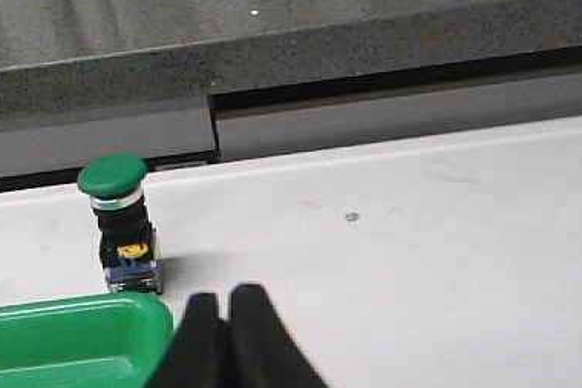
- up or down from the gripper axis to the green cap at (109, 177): down
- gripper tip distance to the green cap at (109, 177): 29.3 centimeters
